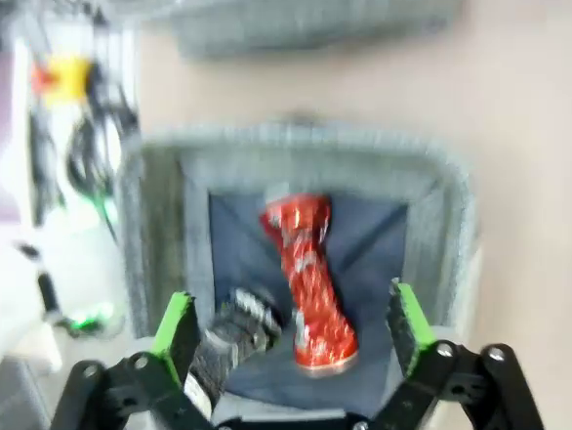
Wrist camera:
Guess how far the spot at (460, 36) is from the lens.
22 cm
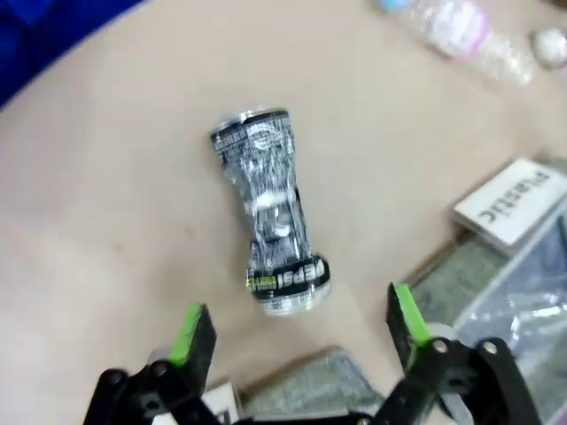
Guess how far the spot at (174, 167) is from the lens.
23 cm
